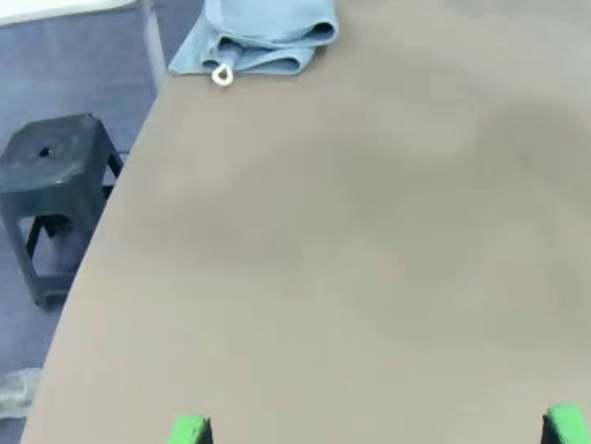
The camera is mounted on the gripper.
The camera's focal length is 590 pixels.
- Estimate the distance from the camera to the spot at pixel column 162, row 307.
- I'd estimate 44.0 centimeters.
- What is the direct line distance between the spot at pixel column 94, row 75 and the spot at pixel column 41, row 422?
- I get 227.2 centimeters.
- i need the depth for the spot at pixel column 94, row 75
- About 240.0 centimeters.
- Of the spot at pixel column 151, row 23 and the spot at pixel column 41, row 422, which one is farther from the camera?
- The spot at pixel column 151, row 23 is the farther one.
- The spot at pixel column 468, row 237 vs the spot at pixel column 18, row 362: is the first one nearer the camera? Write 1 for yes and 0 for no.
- 1
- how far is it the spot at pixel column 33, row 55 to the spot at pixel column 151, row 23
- 176.3 centimeters
